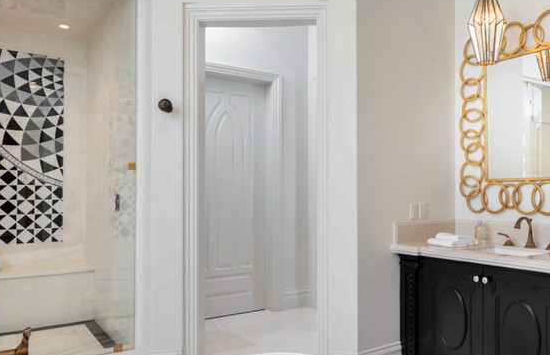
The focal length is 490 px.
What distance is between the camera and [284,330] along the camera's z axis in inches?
157

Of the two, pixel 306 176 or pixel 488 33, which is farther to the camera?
pixel 306 176

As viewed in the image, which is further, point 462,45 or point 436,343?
point 462,45

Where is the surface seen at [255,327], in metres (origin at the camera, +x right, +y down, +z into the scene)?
(-0.15, 1.26, 4.13)

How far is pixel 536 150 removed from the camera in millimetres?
2687

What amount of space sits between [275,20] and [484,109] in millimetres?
1433

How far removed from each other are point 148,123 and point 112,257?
873 millimetres

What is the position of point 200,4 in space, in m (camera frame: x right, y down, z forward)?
(-0.41, -1.01, 2.99)

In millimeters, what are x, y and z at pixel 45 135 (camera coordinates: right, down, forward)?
(-1334, -244, 3187)

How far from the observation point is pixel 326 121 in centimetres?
290

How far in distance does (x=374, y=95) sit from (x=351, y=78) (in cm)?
18

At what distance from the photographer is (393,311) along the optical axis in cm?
292

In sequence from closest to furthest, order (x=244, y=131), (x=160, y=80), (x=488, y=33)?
(x=488, y=33)
(x=160, y=80)
(x=244, y=131)

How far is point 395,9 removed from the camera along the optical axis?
2990mm

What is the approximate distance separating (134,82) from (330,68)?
3.92ft

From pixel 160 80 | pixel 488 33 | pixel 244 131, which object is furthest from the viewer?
pixel 244 131

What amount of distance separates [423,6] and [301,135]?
1.92m

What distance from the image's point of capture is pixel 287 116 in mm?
4706

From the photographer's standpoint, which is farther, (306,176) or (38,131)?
(306,176)

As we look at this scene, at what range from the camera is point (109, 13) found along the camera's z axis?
10.6 feet

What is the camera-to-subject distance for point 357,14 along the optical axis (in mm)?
2834

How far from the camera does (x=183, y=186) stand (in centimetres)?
298

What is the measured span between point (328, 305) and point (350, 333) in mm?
208
